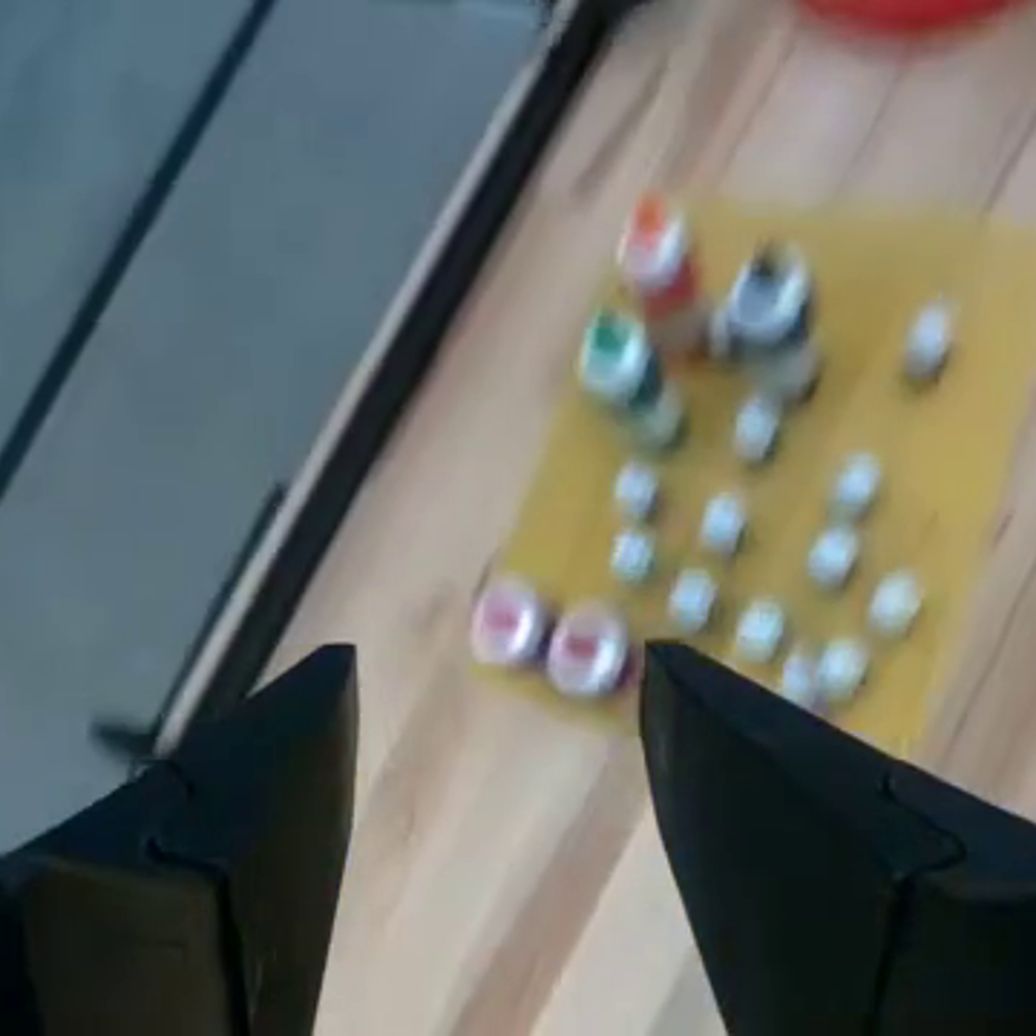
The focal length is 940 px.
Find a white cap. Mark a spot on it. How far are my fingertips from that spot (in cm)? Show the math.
Where the fingertips would meet: pixel (508, 690), depth ≈ 11.0 cm
White cap: pixel (591, 648), depth ≈ 37.0 cm
Forward = object depth - fingertip depth = 37.0 - 11.0 = 26.0 cm
Right of the fingertips ≈ 5.7 cm
Down from the fingertips ≈ 2.9 cm
Total distance = √(forward² + right² + down²) = √(26.0² + 5.7² + 2.9²) = 26.8 cm
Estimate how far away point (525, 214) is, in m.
0.563
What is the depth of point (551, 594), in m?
0.487
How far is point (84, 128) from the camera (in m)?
2.165
